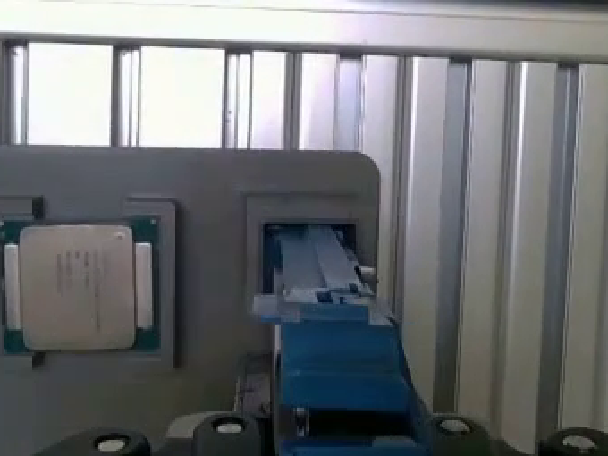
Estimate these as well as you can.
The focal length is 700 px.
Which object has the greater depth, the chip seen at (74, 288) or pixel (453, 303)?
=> Pixel (453, 303).
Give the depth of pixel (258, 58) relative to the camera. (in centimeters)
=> 24.5 centimetres.
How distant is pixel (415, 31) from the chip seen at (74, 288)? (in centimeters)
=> 14.8 centimetres.
